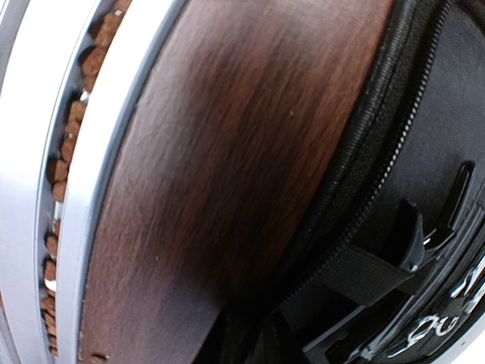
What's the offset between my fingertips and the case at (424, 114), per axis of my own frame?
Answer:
I'd say 5.9 cm right, 7.9 cm up and 1.2 cm forward.
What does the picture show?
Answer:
A black zippered bag or case lies on a dark brown wood-grain surface, with pale curved rails and small brown pieces between them on the left.
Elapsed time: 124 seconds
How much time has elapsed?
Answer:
124 seconds have elapsed.
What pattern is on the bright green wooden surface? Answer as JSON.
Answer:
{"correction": "The wooden surface is dark brown, not bright green", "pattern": "wood grain"}
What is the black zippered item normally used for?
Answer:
Storing or carrying things
